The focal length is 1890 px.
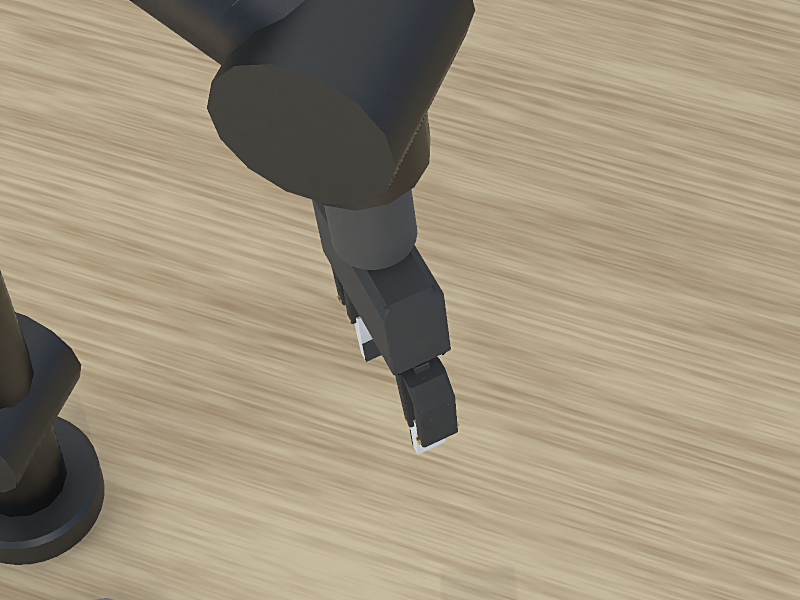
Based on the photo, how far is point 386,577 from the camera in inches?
56.39

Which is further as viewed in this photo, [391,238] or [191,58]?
[191,58]

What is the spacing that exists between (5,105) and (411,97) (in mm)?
943

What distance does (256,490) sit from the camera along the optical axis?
147.4 cm

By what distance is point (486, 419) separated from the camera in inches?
59.39

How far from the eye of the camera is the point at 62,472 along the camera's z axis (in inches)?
56.31

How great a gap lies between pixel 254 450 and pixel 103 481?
0.12 meters

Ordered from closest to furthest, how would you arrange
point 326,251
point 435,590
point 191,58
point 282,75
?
point 282,75 < point 326,251 < point 435,590 < point 191,58

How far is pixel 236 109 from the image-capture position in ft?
2.73

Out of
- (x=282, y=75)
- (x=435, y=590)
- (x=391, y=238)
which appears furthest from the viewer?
(x=435, y=590)

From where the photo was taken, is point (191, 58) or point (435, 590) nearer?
point (435, 590)

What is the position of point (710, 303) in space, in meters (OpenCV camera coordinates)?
(0.258, 0.003, 1.569)

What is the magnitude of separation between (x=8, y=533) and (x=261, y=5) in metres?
0.71

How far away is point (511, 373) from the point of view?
1532mm

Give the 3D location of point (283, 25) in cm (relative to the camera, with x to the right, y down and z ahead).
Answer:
(-5.0, -11.8, 81.2)

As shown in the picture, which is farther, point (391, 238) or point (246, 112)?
point (391, 238)

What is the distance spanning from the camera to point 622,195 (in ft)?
5.35

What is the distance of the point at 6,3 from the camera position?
1.76 meters

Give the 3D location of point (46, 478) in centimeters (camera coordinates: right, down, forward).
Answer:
(-26.3, 13.3, 140.2)

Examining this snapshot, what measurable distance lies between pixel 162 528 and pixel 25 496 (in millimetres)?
114

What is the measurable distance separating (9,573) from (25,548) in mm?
36

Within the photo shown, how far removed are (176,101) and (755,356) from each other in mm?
560

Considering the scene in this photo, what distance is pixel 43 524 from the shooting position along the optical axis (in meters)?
1.42
